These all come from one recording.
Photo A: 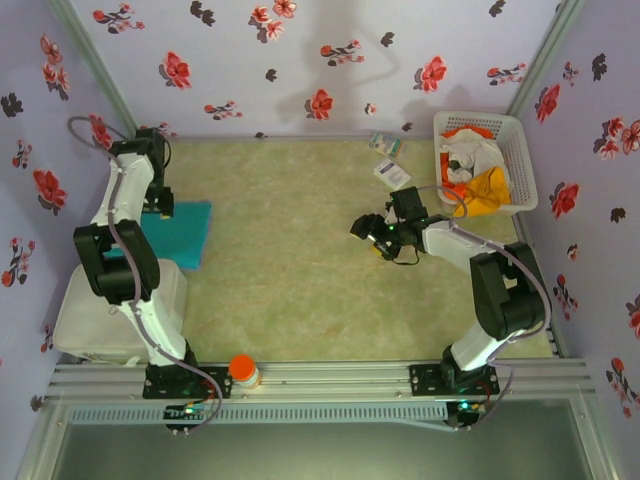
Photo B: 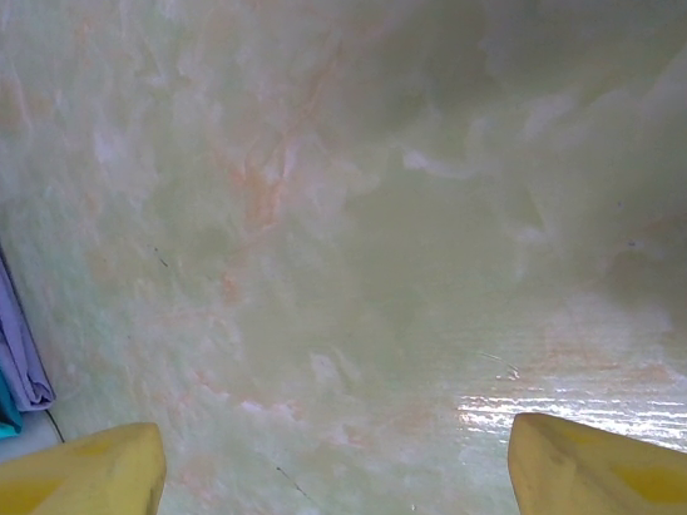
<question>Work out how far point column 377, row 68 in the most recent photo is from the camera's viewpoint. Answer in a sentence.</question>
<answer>I'd estimate 13.1 cm.</answer>
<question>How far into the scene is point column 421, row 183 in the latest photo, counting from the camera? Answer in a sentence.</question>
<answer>I'd estimate 13.3 cm.</answer>
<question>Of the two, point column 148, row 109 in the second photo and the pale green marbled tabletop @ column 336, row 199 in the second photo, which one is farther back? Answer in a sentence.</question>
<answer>Point column 148, row 109 in the second photo, it's more distant.</answer>
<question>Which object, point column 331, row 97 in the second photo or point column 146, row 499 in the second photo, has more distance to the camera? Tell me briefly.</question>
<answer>Point column 331, row 97 in the second photo, by depth.</answer>
